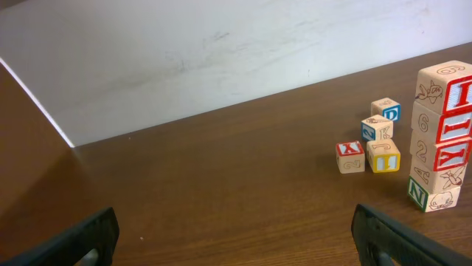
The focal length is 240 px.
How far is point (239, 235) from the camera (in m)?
0.292
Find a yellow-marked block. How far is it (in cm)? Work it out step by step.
Position in the image: (383, 156)
Opposite edges: (381, 140), (386, 172)
Size in the image = sqrt((386 - 381)^2 + (172 - 140)^2) = 32 px
Real size ≈ 4.2 cm
Distance from the camera = focal length * real size / size in the image = 240 * 4.2 / 32 = 31.5 cm
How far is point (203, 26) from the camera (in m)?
0.546
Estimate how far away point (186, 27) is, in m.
0.546
